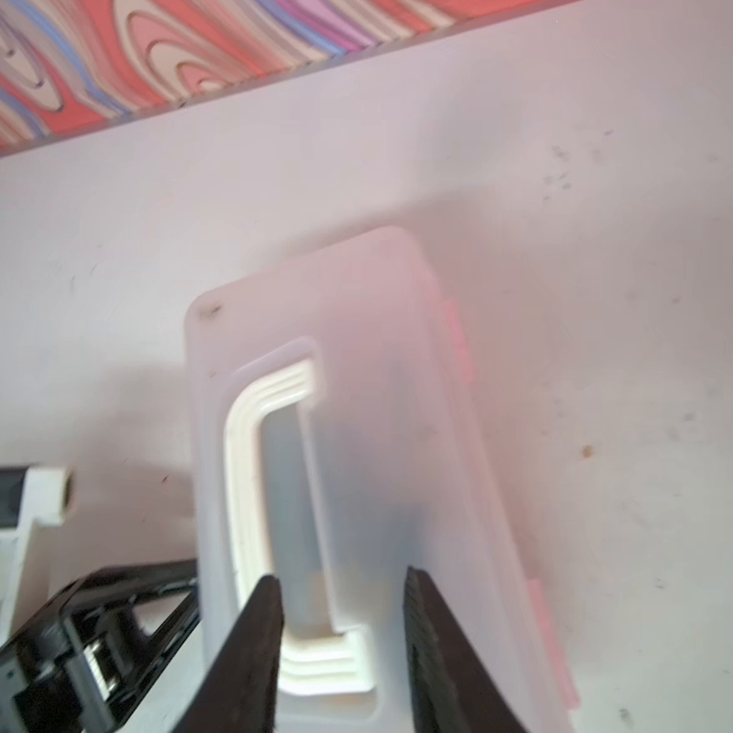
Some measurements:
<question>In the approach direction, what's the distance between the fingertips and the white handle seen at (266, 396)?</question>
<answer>12.0 cm</answer>
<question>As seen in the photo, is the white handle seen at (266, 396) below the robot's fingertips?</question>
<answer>no</answer>
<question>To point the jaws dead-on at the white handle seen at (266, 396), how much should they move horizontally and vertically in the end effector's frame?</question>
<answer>left: 3.3 cm; down: 2.6 cm</answer>
